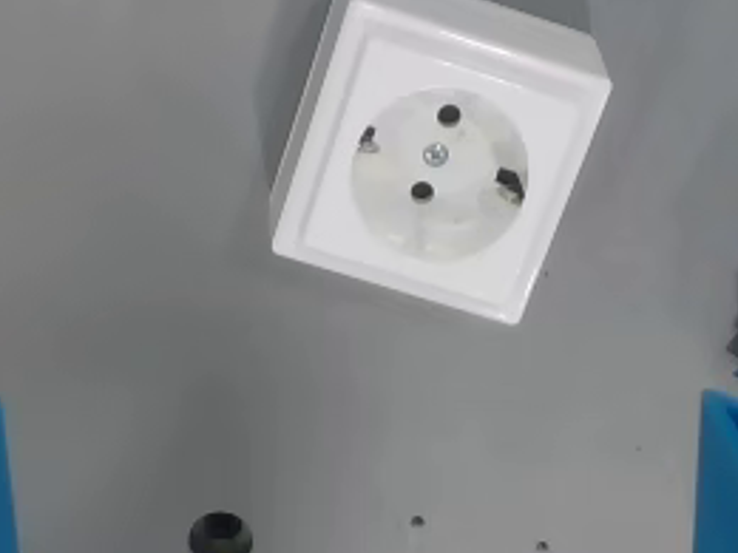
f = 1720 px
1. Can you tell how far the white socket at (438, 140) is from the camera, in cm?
40.2 cm
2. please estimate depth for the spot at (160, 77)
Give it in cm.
42.9 cm
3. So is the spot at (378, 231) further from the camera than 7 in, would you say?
Yes
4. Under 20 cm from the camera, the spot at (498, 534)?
No
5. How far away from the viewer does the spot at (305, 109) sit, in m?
0.406 m
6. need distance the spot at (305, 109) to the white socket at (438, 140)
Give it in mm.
32 mm
